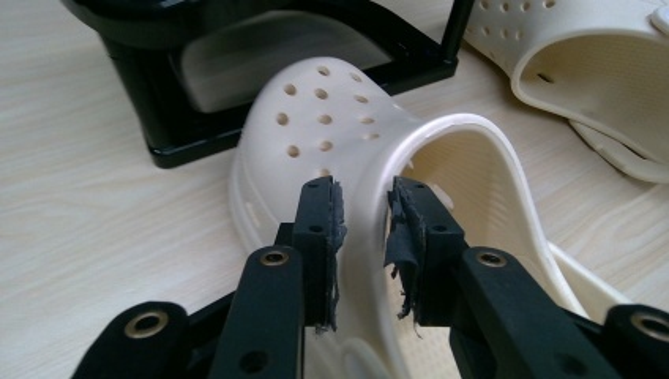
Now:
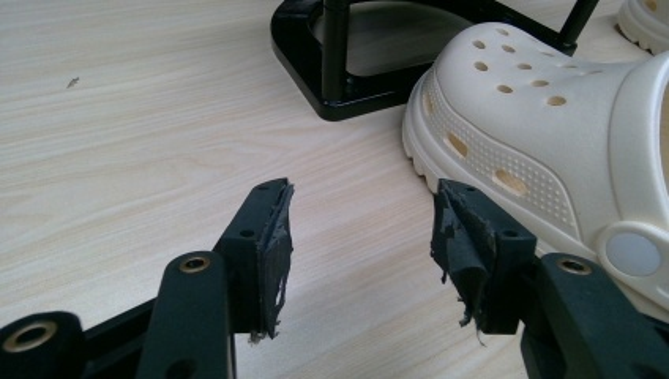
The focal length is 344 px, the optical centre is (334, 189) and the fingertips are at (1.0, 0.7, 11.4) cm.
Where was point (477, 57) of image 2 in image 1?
[283, 107]
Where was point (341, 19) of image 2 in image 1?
[133, 67]
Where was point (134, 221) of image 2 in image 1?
out of view
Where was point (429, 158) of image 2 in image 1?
[239, 221]
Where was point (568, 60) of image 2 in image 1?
[375, 110]
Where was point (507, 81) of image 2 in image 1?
[299, 140]
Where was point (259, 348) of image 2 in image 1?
out of view
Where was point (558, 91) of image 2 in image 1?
[330, 162]
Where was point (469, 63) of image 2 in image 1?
[272, 116]
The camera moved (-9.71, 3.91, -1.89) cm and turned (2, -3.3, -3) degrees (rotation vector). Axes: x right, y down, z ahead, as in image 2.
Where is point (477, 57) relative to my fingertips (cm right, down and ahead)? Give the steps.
Match in image 1: (283, 107)
Lens distortion: small
Without the rotation = (283, 107) rotated by (-2, 3.3, 3) degrees = (307, 118)
Shift in x = 307 - 477 = -170 px
Pixels from centre = 307 - 334 = -27 px
Depth = (focal length * move right - pixels from centre * move ahead) / shift = (344 * (-9.71) - (-27) * (-1.89)) / (-170) = (-3340.24 - 51.03) / (-170) = -3391.27 / (-170) = 19.9 cm
Right of the camera = (x - centre x) * depth / focal length = (477 - 334) * 19.9 / 344 = 8.3 cm
Down from the camera = (y - centre y) * depth / focal length = (57 - 189) * 19.9 / 344 = -7.6 cm
Offset = (right, down, depth) - fingertips = (8.3, -7.6, 19.9) - (1.0, 0.7, 11.4) = (7.3, -8.3, 8.5) cm
If I closed now, would that point be between the fingertips? no
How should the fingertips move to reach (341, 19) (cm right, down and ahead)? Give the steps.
Match in image 1: (133, 67)
Lens distortion: small
Without the rotation = (133, 67) rotated by (-2, 3.3, 3) degrees = (167, 74)
Shift in x = 167 - 341 = -174 px
Pixels from centre = 167 - 334 = -167 px
Depth = (focal length * move right - pixels from centre * move ahead) / shift = (344 * (-9.71) - (-167) * (-1.89)) / (-174) = (-3340.24 - 315.63) / (-174) = -3655.87 / (-174) = 21.0 cm
Right of the camera = (x - centre x) * depth / focal length = (341 - 334) * 21.0 / 344 = 0.4 cm
Down from the camera = (y - centre y) * depth / focal length = (19 - 189) * 21.0 / 344 = -10.4 cm
Offset = (right, down, depth) - fingertips = (0.4, -10.4, 21.0) - (1.0, 0.7, 11.4) = (-0.6, -11.1, 9.6) cm
If I closed now, would that point be between the fingertips? no
